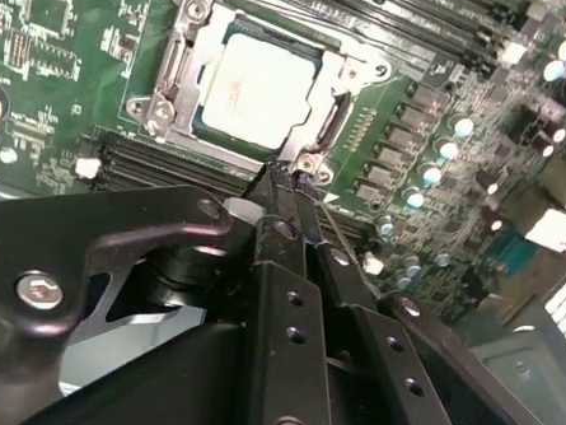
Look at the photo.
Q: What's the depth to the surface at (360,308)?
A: About 4.0 inches from the camera.
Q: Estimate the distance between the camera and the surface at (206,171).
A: It's 9.5 inches away.
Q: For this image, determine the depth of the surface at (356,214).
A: It's about 10.3 inches away.
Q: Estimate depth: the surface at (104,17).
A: It's roughly 8.0 inches from the lens.
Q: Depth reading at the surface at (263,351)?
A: The depth is 2.9 inches.
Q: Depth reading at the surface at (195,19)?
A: I'd say 7.9 inches.
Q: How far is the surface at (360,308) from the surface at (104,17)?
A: 6.6 inches
